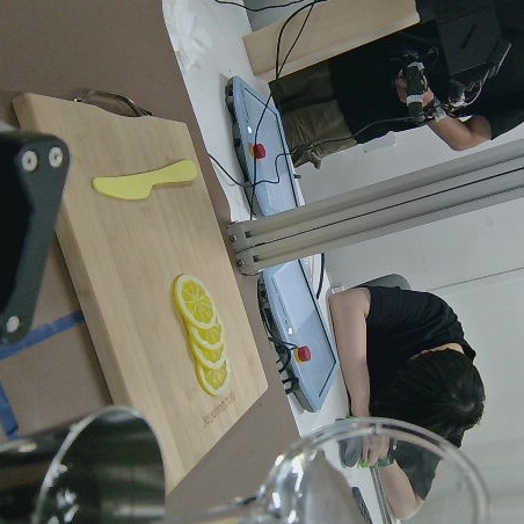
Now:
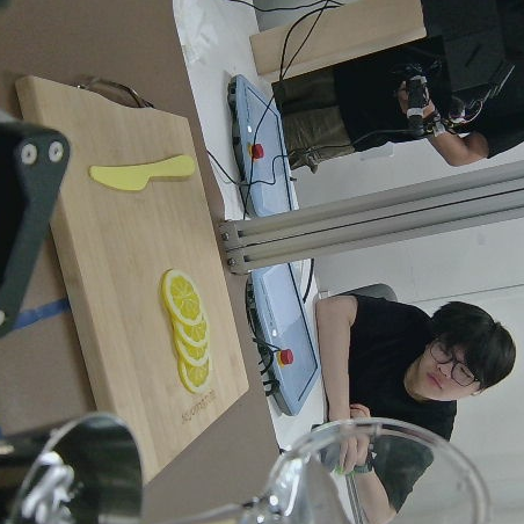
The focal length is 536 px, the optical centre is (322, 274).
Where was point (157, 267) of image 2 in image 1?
[167, 273]
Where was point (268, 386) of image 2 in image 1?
[287, 384]
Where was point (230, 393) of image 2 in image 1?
[249, 393]
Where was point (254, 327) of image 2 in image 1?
[269, 326]
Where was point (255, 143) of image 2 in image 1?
[256, 143]
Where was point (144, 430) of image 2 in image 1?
[166, 435]
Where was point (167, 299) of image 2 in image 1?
[180, 304]
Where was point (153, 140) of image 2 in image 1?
[154, 148]
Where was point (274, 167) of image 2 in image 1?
[277, 166]
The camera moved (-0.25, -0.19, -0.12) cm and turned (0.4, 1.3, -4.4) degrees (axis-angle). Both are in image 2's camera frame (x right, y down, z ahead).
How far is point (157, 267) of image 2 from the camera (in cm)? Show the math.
Same point in image 1: (167, 273)
Lens distortion: small
Without the rotation = (167, 273) rotated by (-0.4, -1.3, 4.4) degrees = (154, 264)
Disparity in x = 154 - 157 = -3 px, too small to triangulate
Depth by eye ≈ 50.5 cm
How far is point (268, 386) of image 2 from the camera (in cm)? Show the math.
Same point in image 1: (287, 384)
Lens distortion: small
Without the rotation = (287, 384) rotated by (-0.4, -1.3, 4.4) degrees = (266, 385)
Disparity in x = 266 - 268 = -2 px, too small to triangulate
Depth by eye ≈ 99.3 cm
